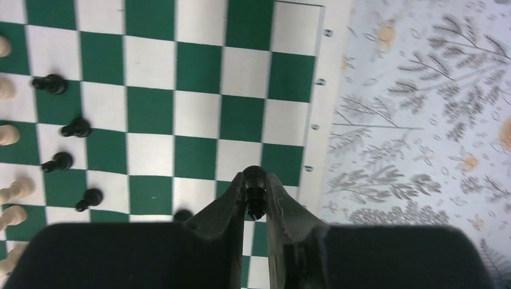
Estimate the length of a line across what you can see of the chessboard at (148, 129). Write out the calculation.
Physical size ≈ 23.7 cm
Edge pixels: (17, 129), (307, 129)
Size in the image = 307 − 17 = 290 px
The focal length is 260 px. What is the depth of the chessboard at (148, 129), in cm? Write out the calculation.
Depth = focal length × physical size ÷ size in the image = 260 × 23.7 ÷ 290 = 21.2 cm
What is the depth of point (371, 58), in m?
0.211
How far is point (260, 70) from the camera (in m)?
0.208
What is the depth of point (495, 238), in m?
0.258
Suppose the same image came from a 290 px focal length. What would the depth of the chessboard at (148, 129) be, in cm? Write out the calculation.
Depth = focal length × physical size ÷ size in the image = 290 × 23.7 ÷ 290 = 23.7 cm
